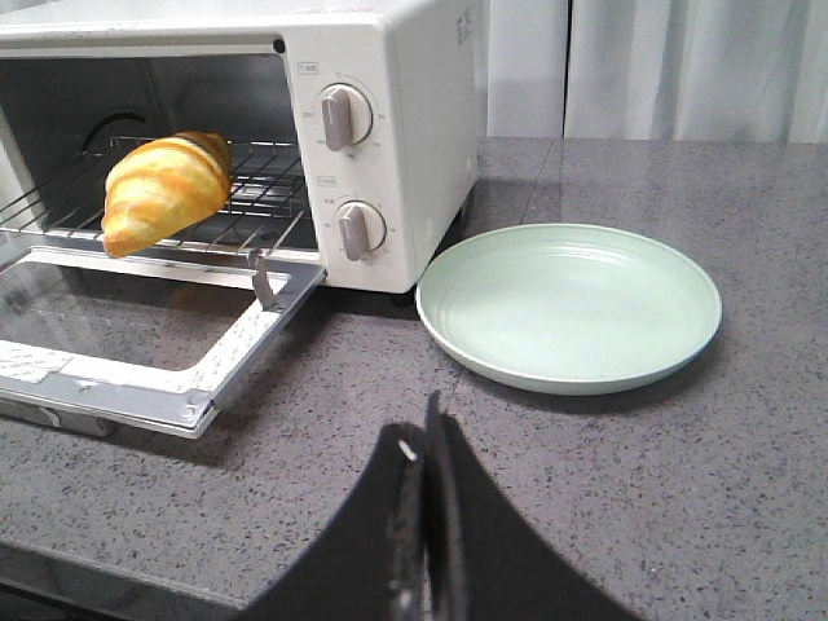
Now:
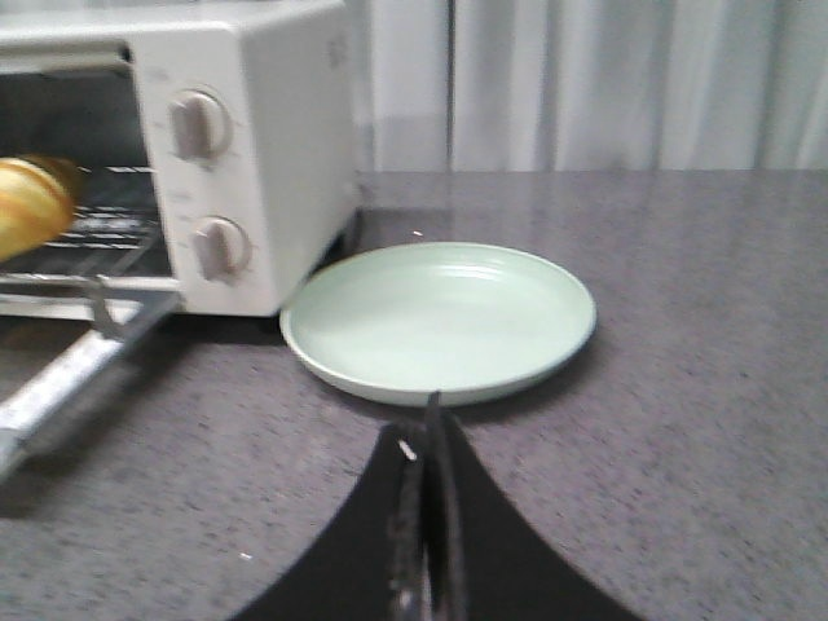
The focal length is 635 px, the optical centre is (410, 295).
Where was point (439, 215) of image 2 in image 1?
[554, 187]
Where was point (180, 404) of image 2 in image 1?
[328, 372]
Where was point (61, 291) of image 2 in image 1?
[222, 259]
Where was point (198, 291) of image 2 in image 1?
[340, 267]
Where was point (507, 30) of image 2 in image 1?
out of view
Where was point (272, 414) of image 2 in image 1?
[411, 388]
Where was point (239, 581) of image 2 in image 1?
hidden
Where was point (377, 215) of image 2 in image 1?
[490, 185]
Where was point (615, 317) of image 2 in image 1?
[740, 310]
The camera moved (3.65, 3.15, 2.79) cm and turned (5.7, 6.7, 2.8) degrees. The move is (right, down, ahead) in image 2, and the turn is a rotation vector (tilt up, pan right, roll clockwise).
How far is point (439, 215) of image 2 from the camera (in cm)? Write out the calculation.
Same point in image 1: (554, 187)
Lens distortion: small
With the camera's turn undone = (554, 187) rotated by (-5.7, -6.7, -2.8) degrees = (473, 248)
Disparity in x = 473 - 439 = 34 px
Pixels from centre = 473 - 410 = 63 px
Depth = (focal length * move right - pixels from centre * move ahead) / disparity = (635 * 3.65 - 63 * 2.79) / 34 = (2317.75 - 175.77) / 34 = 2141.98 / 34 = 63.0 cm
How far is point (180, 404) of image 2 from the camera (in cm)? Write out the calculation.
Same point in image 1: (328, 372)
Lens distortion: small
With the camera's turn undone = (328, 372) rotated by (-5.7, -6.7, -2.8) degrees = (254, 446)
Disparity in x = 254 - 180 = 74 px
Pixels from centre = 254 - 410 = -156 px
Depth = (focal length * move right - pixels from centre * move ahead) / disparity = (635 * 3.65 - (-156) * 2.79) / 74 = (2317.75 - (-435.24)) / 74 = 2752.99 / 74 = 37.2 cm
